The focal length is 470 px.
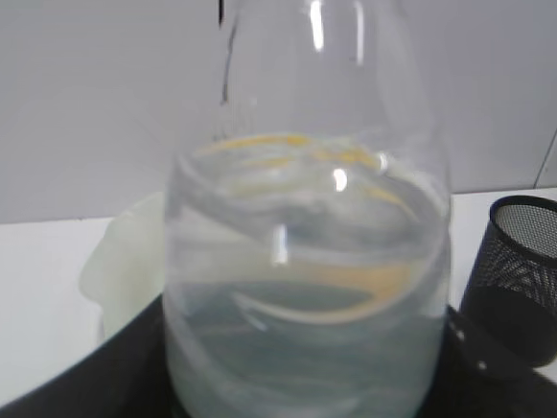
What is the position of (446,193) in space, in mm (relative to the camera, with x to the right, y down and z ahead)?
(185, -18, 517)

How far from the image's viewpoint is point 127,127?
42.9 cm

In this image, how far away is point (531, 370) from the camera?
0.265ft

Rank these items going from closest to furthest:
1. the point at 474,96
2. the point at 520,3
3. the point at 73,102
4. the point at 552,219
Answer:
the point at 552,219 → the point at 73,102 → the point at 520,3 → the point at 474,96

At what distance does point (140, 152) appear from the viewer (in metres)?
0.446

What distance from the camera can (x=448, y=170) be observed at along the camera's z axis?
0.531 metres

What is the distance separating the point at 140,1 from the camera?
37.2 centimetres

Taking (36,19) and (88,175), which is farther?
(88,175)

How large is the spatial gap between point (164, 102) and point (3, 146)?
0.142 meters

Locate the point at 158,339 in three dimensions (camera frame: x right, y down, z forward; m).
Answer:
(-0.023, 0.025, 0.091)

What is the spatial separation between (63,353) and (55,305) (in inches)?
1.96

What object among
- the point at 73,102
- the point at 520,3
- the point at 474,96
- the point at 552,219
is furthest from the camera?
the point at 474,96

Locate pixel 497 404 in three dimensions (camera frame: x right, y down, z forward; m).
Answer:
(0.032, 0.028, 0.070)

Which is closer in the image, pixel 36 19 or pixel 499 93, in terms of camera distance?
pixel 36 19

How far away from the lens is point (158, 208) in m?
0.405

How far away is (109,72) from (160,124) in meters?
0.061

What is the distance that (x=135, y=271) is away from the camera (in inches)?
14.64

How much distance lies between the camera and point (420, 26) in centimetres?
43.2

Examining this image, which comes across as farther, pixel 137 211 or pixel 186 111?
pixel 186 111

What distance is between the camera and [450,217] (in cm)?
49.8

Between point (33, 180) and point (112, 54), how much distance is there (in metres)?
0.142

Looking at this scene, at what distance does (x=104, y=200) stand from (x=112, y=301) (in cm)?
17.1

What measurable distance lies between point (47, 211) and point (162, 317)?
1.344ft
